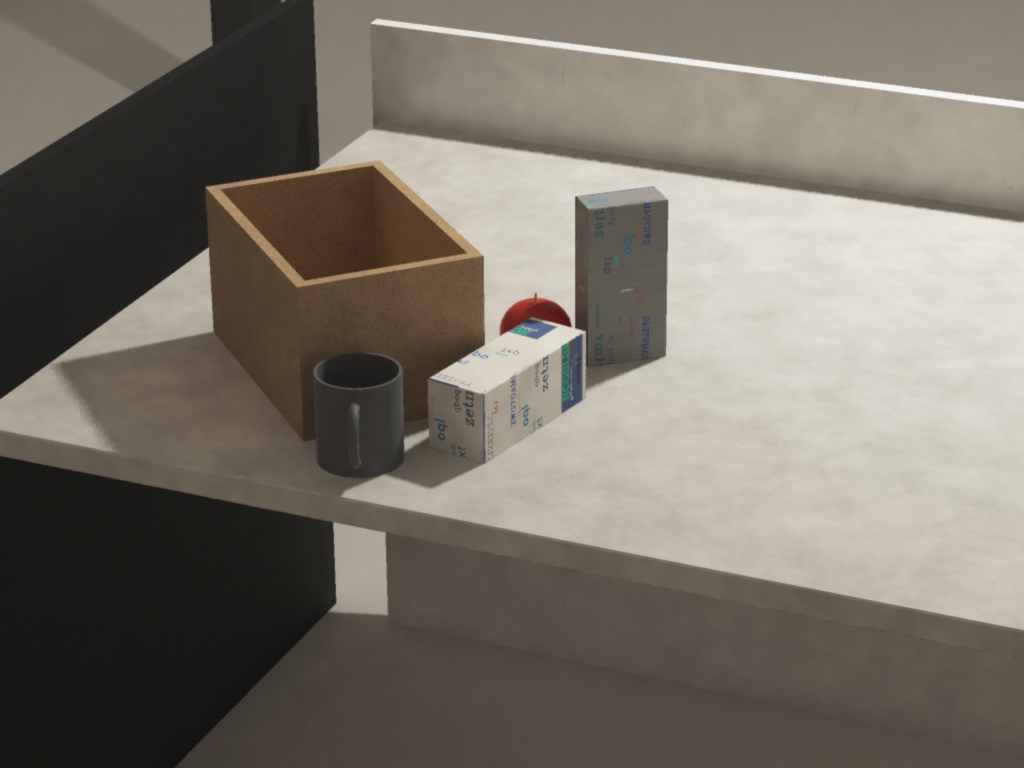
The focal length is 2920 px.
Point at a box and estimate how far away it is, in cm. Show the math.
Pixel: (621, 274)
Edge pixels: (622, 190), (622, 361)
Size in the image = 361 - 190 = 171 px
Actual size ≈ 18.6 cm
Distance from the camera = focal length · actual size / size in the image = 2920 · 18.6 / 171 = 317.6 cm
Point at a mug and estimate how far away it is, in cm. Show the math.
Pixel: (359, 414)
Edge pixels: (357, 352), (360, 477)
Size in the image = √((360 - 357)² + (477 - 352)²) = 125 px
Actual size ≈ 13.1 cm
Distance from the camera = focal length · actual size / size in the image = 2920 · 13.1 / 125 = 306.0 cm
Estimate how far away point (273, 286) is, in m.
2.963
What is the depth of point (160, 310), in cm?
326.4
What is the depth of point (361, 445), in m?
2.869
